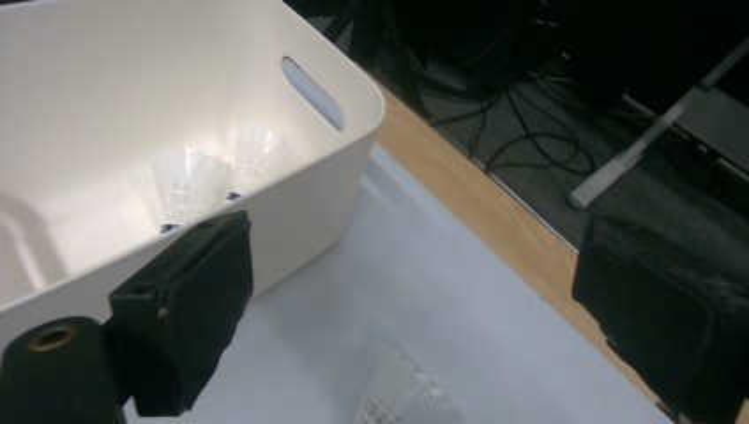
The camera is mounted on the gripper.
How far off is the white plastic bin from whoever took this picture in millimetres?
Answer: 274 mm
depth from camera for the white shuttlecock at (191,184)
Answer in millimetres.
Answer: 300 mm
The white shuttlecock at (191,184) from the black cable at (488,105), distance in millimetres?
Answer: 1513 mm
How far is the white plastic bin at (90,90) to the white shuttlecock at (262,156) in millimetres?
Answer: 127 mm
